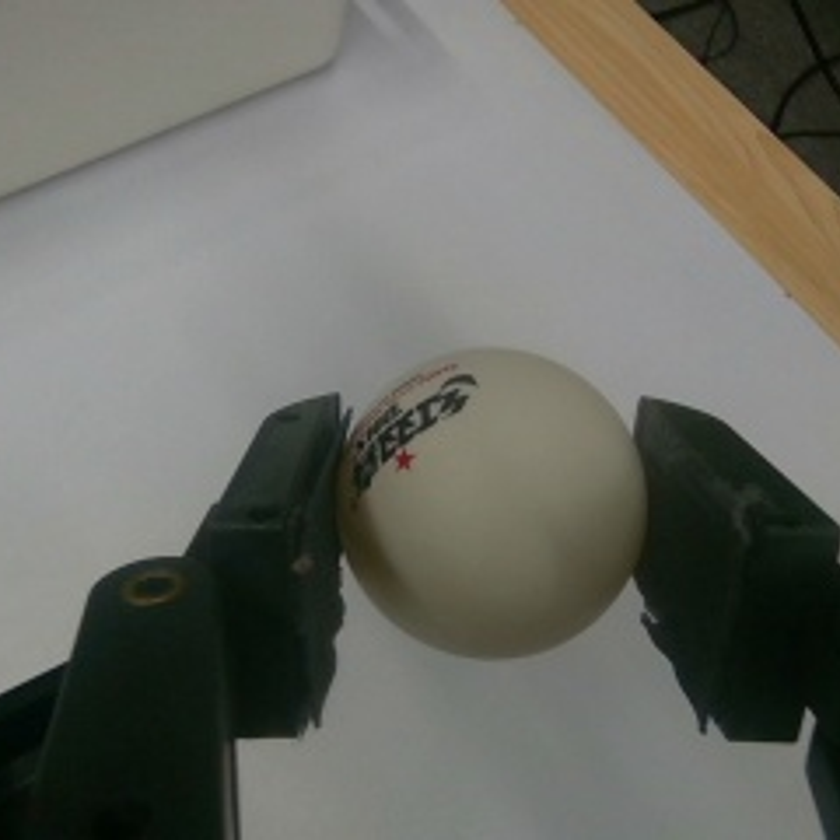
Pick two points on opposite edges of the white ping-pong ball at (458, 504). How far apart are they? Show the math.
Actual size: about 3.7 cm
Edge pixels: (341, 504), (645, 504)
Apparent size = 645 - 341 = 304 px
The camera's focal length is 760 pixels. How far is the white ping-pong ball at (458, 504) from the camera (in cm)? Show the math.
Depth = focal length * actual size / apparent size = 760 * 3.7 / 304 = 9.2 cm
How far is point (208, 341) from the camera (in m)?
0.304
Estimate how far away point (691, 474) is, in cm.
8.3
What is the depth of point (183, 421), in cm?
29.0
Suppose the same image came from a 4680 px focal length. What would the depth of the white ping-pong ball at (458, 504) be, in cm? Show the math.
Depth = focal length * actual size / apparent size = 4680 * 3.7 / 304 = 57.0 cm
